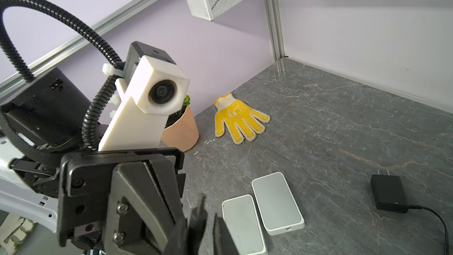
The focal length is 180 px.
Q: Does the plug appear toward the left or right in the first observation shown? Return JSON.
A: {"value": "right"}
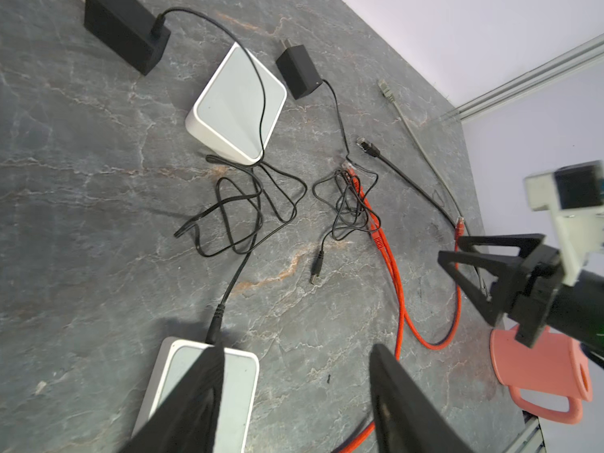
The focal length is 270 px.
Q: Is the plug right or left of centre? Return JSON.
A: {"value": "left"}
